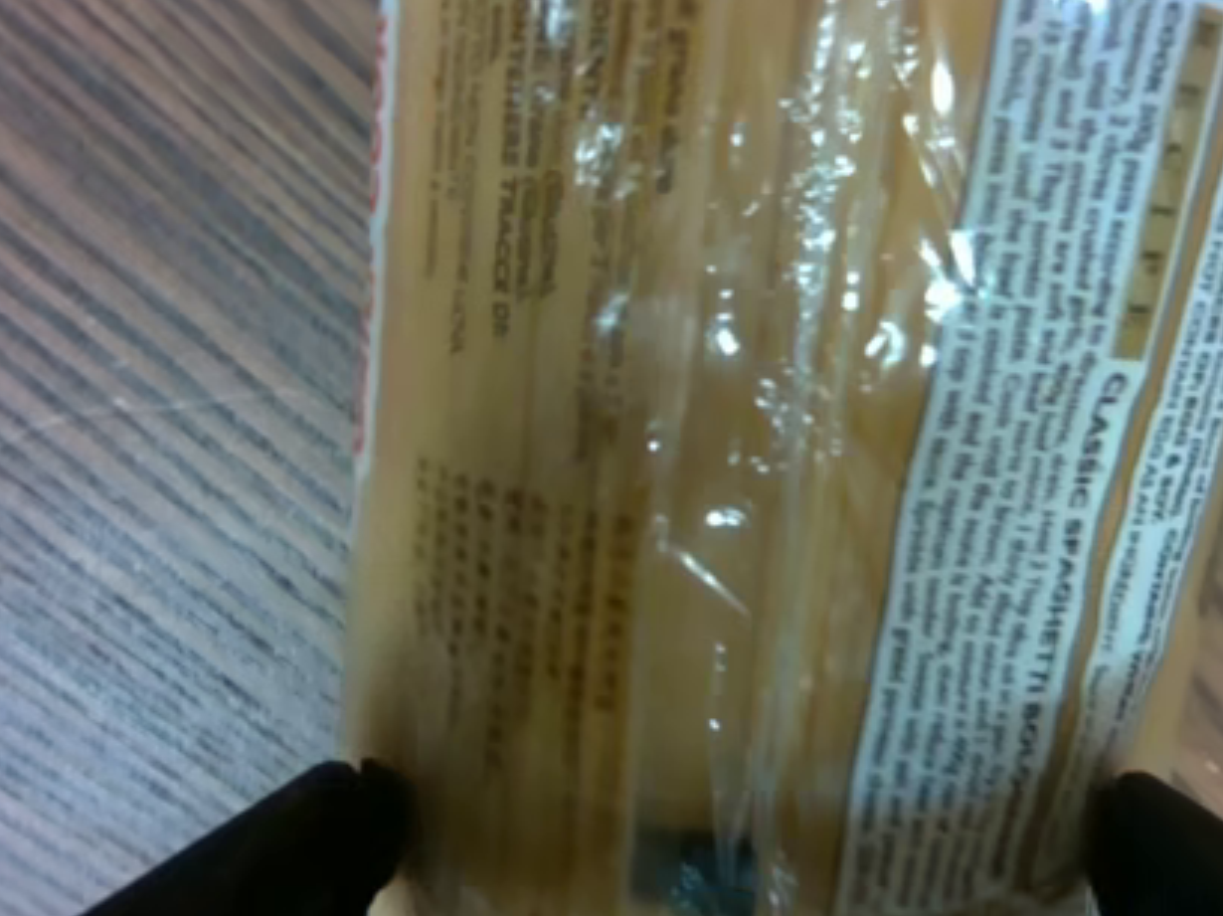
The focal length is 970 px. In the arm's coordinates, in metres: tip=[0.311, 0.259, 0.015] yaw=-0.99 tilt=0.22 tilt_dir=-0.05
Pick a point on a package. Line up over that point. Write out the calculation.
Package: at (842, 195)
Going straight down, the gripper lands at: (741, 819)
Gap right in the picture ≈ 0.007 m
Gap up in the picture ≈ 0.059 m
Picture right, in the arm's axes = (cos(yaw), sin(yaw)) = (cos(-0.99), sin(-0.99)) = (0.549, -0.836)
Picture up, in the arm's axes = (-sin(yaw), cos(yaw)) = (0.836, 0.549)
Move = gap right · picture right + gap up · picture up = 0.007 · (0.549, -0.836) + 0.059 · (0.836, 0.549) = (0.053, 0.027) m
Target = tip + move = (0.311, 0.259) + (0.053, 0.027) = (0.364, 0.286) m
Length of the move = √(0.053² + 0.027²) = 0.059 m
Lined up already (within 0.02 m)? 0.059 ≥ 0.02, so no
